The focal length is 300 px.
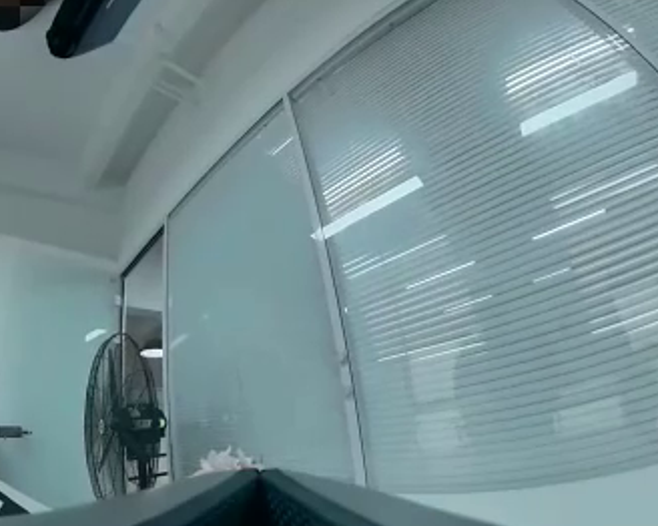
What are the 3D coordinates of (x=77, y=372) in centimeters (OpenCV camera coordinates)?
(-180.8, 73.9, 160.9)

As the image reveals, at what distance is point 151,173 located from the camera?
2.212 m

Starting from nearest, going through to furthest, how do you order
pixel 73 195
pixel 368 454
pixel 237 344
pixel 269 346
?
pixel 368 454
pixel 269 346
pixel 237 344
pixel 73 195

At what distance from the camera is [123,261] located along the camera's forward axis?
2.195 metres

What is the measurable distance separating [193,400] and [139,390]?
299mm

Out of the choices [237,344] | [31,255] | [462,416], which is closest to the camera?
[462,416]

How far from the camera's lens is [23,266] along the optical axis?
5.237 feet

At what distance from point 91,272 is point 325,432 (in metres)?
2.363

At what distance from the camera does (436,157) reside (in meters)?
0.870

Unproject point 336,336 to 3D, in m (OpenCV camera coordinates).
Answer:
(0.025, 0.213, 0.881)

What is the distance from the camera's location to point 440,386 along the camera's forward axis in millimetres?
689

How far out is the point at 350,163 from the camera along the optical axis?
1.051 metres

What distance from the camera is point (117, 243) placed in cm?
234.9

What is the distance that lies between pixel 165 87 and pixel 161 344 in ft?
6.137

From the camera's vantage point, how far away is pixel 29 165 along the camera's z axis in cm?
193.7

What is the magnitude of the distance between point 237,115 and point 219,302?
3.357ft

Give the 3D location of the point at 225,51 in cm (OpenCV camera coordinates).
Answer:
(-65.0, -154.6, 194.3)

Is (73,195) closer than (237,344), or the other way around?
(237,344)

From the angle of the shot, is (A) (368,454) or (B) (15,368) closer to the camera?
(A) (368,454)

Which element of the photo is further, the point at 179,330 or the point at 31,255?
the point at 31,255

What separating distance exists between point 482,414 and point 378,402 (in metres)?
0.262

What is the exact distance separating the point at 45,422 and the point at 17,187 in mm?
2019

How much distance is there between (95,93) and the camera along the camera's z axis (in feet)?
6.171
